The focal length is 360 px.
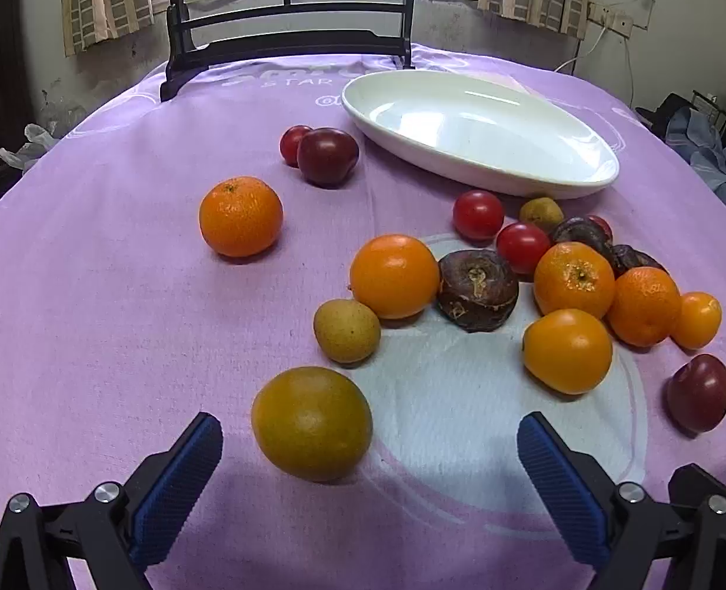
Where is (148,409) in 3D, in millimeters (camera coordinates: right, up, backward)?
(-93, -48, -130)

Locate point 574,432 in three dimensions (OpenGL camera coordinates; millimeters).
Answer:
(91, -58, -129)

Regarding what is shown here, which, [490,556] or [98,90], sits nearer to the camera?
[490,556]

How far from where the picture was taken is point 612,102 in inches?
18.85

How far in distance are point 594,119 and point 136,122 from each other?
1.941ft

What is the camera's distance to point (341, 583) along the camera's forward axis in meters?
0.092

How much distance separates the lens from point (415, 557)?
98mm

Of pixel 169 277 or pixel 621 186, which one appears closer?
pixel 169 277

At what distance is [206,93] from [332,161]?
0.293 metres

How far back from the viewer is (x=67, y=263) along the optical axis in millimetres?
185

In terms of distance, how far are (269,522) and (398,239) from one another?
0.125 metres

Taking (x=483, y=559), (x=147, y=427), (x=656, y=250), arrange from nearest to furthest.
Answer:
(x=483, y=559) < (x=147, y=427) < (x=656, y=250)

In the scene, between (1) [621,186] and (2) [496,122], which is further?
(2) [496,122]

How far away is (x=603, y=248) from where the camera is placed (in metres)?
0.170

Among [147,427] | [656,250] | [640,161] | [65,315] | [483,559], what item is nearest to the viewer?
[483,559]

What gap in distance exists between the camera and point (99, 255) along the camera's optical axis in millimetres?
190

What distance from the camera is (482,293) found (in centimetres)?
15.5

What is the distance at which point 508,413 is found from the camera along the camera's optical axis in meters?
0.135

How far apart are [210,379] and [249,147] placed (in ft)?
0.695

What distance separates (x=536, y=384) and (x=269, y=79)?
45.6 cm

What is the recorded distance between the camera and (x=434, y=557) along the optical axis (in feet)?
0.320

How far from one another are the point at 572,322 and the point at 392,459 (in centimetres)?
9.1

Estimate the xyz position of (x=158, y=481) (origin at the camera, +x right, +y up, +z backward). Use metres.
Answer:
(-0.050, -0.044, -0.069)
